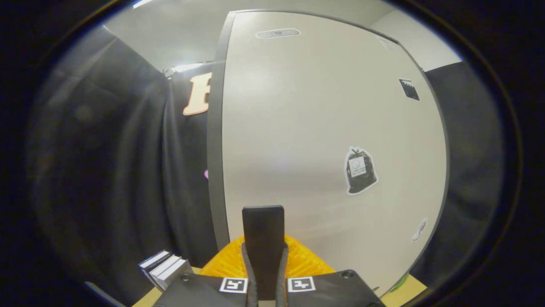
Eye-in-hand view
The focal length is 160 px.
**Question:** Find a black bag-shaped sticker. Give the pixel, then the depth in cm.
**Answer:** <360, 171>, 14.3 cm

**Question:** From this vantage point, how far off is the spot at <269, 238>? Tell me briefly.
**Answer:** That's 10.2 cm.

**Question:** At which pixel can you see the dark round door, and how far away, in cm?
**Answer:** I don't see a dark round door.

